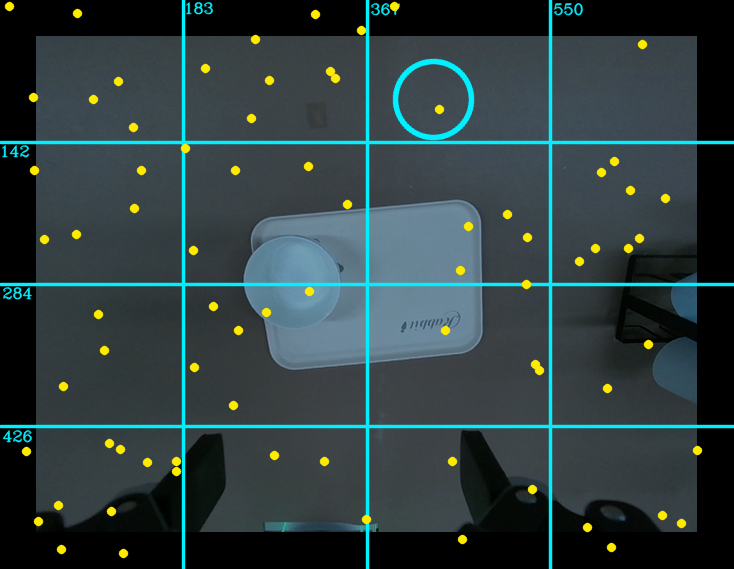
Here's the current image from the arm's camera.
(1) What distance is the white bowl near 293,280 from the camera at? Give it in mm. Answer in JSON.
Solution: {"answer_mm": 537}
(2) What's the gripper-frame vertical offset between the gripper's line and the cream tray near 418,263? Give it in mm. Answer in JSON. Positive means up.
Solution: {"up_mm": 62}
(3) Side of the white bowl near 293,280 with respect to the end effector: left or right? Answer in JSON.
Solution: {"answer": "left"}
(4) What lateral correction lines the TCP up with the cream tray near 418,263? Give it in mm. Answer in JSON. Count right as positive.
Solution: {"right_mm": 77}
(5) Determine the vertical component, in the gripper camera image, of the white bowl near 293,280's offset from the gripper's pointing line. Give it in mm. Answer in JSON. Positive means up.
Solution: {"up_mm": 40}
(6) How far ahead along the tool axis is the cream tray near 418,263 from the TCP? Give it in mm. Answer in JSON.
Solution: {"answer_mm": 396}
